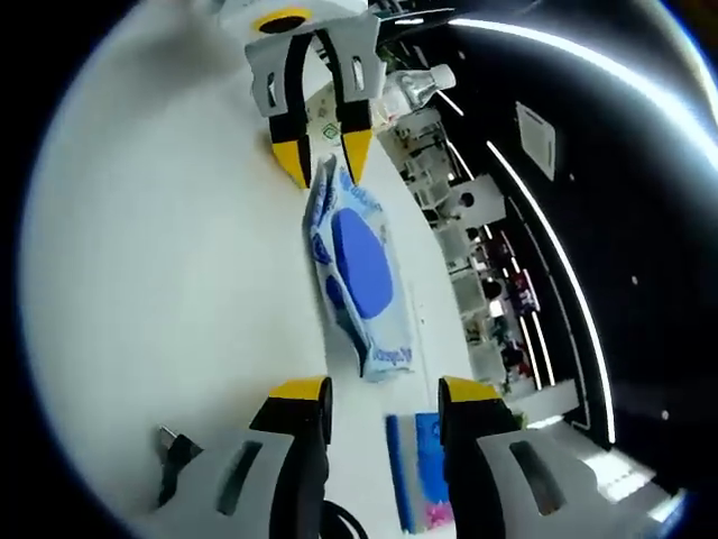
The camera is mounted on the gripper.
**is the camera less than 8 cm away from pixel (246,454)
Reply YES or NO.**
YES

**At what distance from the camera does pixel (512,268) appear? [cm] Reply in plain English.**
The depth is 366.9 cm.

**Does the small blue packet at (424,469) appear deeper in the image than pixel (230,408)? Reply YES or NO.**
YES

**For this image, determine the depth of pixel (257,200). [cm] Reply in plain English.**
Maybe 13.7 cm.

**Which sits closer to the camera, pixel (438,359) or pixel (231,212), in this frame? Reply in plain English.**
Should be pixel (231,212).

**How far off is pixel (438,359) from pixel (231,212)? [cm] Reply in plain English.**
That's roughly 40.5 cm.

